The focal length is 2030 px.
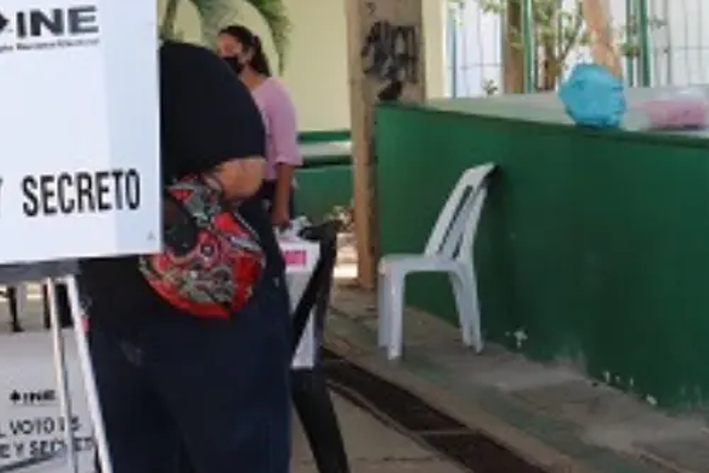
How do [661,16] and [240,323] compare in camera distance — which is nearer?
[240,323]

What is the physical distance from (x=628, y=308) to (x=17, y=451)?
9.47 ft

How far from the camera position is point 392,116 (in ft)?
42.2

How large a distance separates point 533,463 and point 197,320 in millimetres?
2980

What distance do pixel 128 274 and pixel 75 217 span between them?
0.39 metres

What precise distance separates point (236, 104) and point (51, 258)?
0.69 m

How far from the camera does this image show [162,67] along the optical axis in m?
5.23

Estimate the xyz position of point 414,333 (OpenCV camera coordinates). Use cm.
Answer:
(34, 55, 1150)

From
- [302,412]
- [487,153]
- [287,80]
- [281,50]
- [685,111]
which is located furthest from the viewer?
[287,80]

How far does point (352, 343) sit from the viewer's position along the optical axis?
36.8ft

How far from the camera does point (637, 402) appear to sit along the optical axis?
29.2ft

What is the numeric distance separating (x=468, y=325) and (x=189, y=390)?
5697 mm

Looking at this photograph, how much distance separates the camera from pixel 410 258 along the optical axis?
422 inches

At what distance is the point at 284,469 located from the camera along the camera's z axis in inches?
212

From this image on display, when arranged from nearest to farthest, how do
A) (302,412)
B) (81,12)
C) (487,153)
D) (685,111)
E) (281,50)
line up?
1. (81,12)
2. (302,412)
3. (685,111)
4. (487,153)
5. (281,50)

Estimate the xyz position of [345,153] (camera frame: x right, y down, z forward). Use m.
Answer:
(-0.09, -0.77, 19.00)

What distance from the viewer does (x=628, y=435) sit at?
831 centimetres

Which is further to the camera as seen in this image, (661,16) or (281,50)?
(661,16)

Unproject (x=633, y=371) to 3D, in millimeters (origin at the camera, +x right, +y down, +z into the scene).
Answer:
(1212, 592, 9033)

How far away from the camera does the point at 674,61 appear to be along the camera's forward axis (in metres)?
20.8

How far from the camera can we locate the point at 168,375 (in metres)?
5.23

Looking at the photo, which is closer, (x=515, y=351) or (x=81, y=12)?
(x=81, y=12)

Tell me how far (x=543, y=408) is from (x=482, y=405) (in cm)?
31
